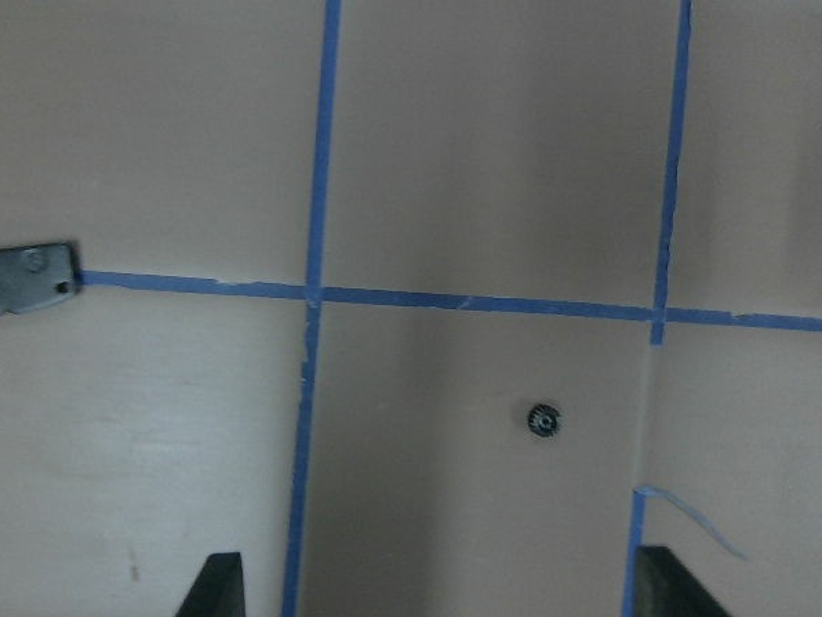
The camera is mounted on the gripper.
I need to center on the small black toothed bearing gear at pixel x=544, y=420. Shift left or right?
Answer: right
Tell me the distance from the camera to the small black toothed bearing gear at pixel x=544, y=420. Answer in inches.
Answer: 17.4 inches
